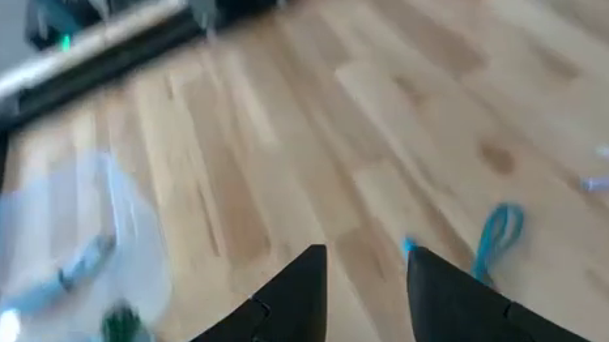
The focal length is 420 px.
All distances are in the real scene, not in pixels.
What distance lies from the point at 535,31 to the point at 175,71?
1.426 ft

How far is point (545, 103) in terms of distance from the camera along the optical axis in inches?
13.88

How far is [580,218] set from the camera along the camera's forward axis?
0.281 meters

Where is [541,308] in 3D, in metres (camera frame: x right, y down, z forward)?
(0.152, 0.088, 0.254)

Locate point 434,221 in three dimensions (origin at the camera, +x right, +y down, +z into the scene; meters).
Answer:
(0.101, 0.039, 0.319)

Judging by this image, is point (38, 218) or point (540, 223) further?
point (38, 218)

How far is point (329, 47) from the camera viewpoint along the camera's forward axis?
1.655 ft

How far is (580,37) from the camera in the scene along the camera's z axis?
0.387 metres

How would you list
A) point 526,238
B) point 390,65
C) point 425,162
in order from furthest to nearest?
point 390,65
point 425,162
point 526,238

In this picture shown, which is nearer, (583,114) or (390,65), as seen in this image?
(583,114)

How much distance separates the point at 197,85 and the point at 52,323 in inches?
11.98

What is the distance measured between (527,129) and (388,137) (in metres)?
0.118

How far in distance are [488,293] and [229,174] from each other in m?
0.369

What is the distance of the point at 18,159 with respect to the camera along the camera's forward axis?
1.864 feet

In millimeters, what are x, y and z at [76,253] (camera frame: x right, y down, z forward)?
(-221, 81, 424)

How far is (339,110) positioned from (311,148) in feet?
0.173

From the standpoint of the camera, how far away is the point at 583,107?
1.107ft

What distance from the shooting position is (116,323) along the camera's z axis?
242 mm

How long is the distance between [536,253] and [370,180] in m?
0.143

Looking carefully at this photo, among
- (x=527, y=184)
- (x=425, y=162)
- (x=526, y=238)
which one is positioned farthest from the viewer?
(x=425, y=162)

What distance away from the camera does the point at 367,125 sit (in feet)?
1.329

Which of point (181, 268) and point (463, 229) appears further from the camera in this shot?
point (181, 268)

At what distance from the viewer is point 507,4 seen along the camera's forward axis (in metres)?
0.451
